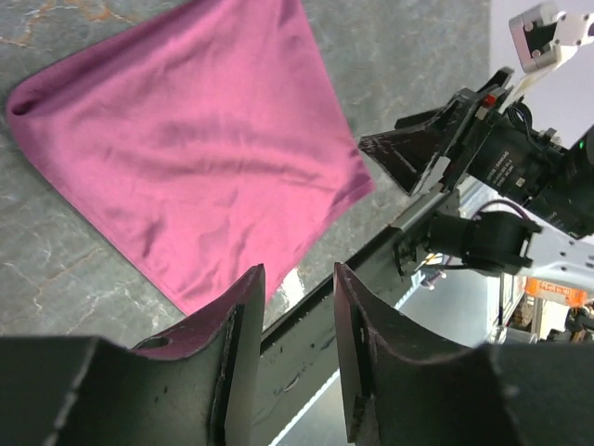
How much more must the gripper move forward for its fingers to be level with the cloth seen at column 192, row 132? No need to be exact.
=> 0.15 metres or so.
Is the cloth right of the gripper or left of it?
=> It's left for the cloth.
